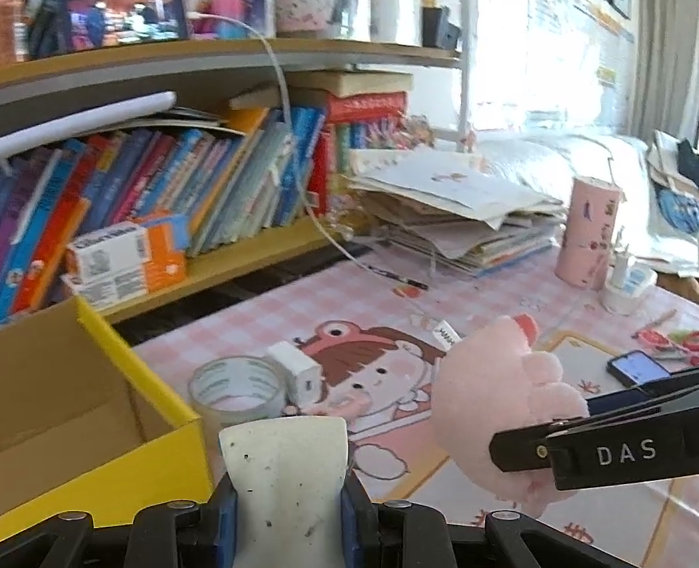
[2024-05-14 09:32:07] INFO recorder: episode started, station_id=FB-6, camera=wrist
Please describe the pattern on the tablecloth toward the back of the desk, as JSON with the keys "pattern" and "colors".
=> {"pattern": "checked", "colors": ["pink", "white"]}
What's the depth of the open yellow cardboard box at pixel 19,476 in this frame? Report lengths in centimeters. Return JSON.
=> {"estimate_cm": 33.6}
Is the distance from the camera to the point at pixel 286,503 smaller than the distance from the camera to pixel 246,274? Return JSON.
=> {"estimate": true}
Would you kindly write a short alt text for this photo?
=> A robot gripper holds a soft toy above a cluttered desk beside a shelf of books.
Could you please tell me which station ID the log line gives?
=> FB-6
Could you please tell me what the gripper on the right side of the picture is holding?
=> A pink plush toy
